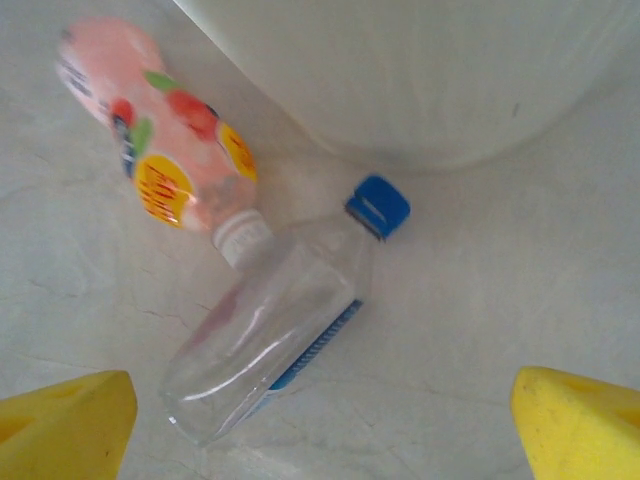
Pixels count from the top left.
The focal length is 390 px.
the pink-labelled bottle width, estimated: 0.062 metres
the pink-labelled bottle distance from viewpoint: 0.204 metres
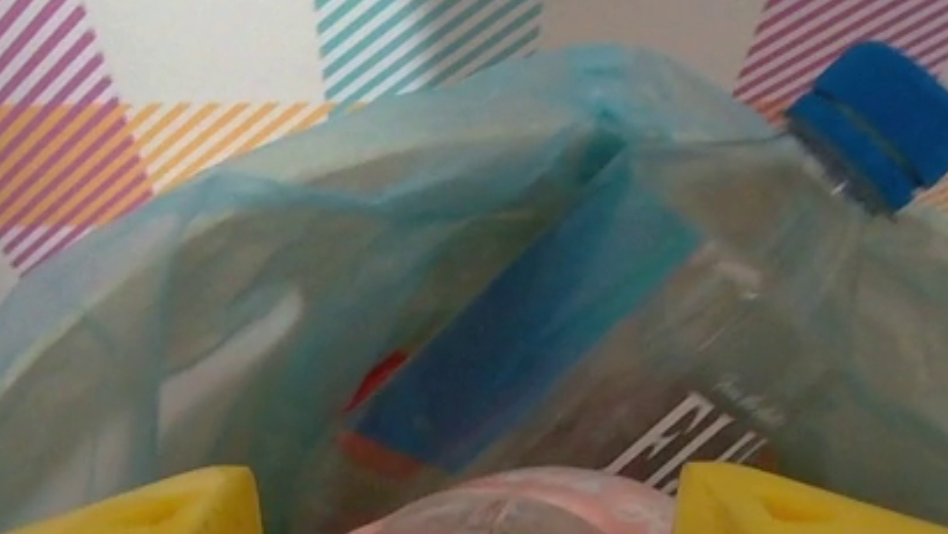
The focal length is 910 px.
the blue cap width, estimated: 0.029 metres
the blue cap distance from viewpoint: 0.170 metres
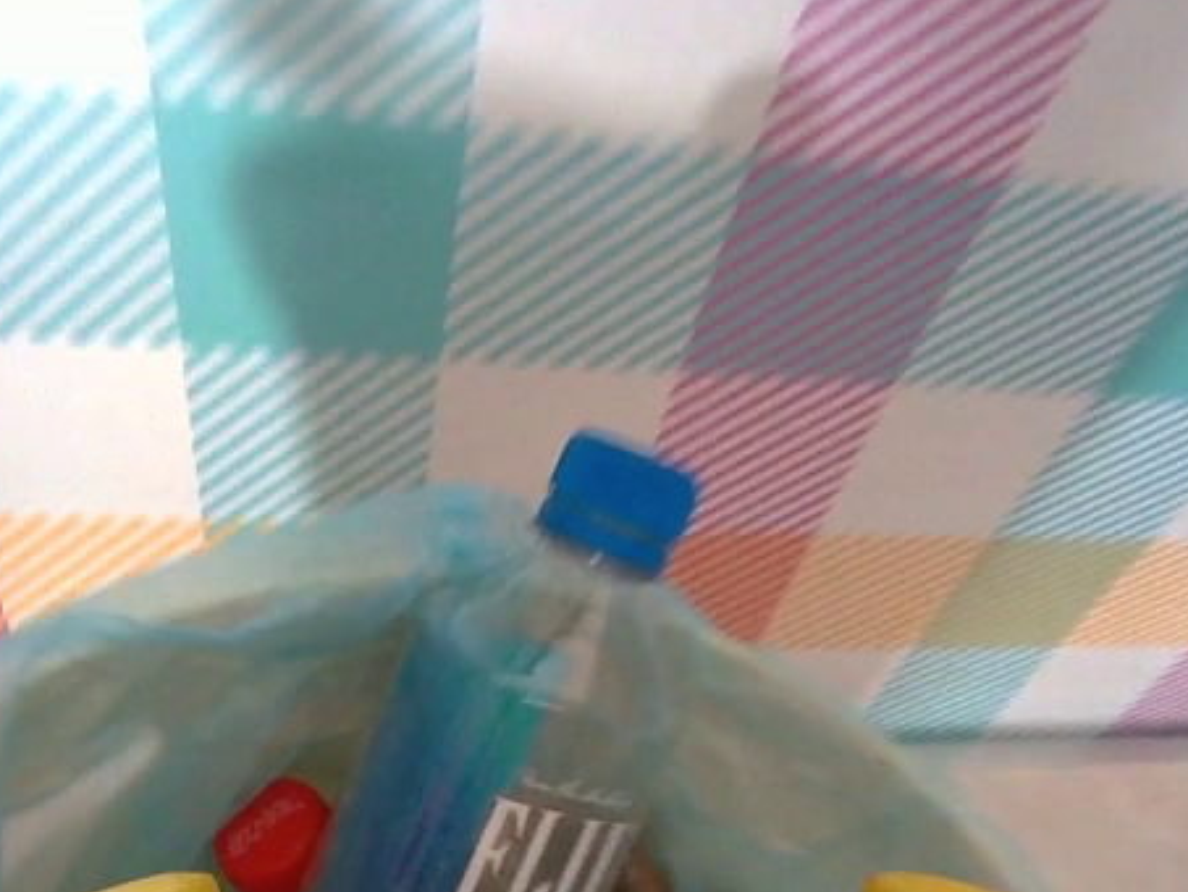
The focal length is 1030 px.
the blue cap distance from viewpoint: 0.209 metres
